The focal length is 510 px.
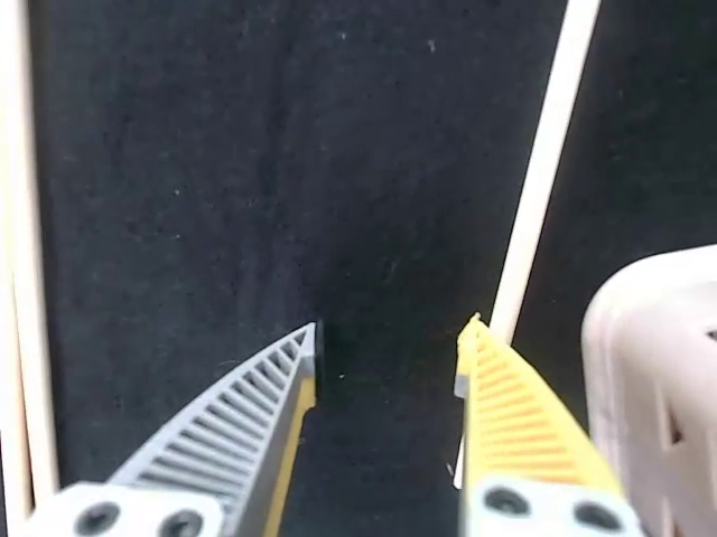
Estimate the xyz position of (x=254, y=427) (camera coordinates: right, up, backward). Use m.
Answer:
(-0.018, -0.032, -0.098)

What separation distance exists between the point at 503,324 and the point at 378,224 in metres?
0.047

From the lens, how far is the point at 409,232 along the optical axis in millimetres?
142

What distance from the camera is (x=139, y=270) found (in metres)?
0.151

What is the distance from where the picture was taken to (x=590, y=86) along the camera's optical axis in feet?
0.424

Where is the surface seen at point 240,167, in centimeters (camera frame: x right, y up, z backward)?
(-2.9, 2.6, -14.0)

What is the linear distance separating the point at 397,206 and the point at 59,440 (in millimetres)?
127

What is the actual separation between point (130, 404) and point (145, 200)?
65 mm

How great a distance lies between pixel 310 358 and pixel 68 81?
98 millimetres

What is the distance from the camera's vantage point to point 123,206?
0.145 meters

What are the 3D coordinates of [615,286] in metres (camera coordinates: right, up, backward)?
(0.075, -0.007, -0.142)

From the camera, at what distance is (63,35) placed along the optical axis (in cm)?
13.3

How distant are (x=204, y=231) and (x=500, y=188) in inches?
3.28

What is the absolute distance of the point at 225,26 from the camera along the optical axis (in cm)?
13.1

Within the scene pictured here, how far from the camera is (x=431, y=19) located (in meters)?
0.127

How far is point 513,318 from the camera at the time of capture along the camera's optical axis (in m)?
0.146

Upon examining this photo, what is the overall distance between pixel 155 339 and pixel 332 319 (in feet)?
0.181

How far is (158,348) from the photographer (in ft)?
0.516
